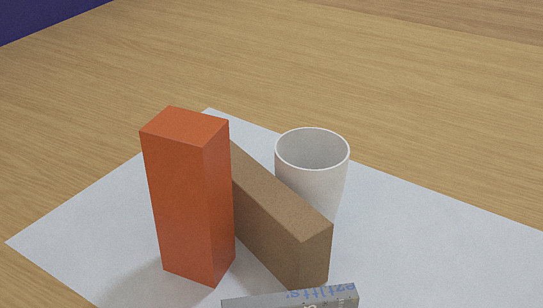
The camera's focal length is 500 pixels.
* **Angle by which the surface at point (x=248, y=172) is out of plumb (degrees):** 90
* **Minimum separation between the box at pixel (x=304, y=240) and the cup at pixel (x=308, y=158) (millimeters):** 6
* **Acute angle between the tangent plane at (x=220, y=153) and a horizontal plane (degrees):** 90
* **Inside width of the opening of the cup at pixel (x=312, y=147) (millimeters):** 65
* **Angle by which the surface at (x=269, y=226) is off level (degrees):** 90
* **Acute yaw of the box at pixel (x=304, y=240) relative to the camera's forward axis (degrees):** 37
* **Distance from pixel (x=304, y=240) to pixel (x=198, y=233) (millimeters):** 84
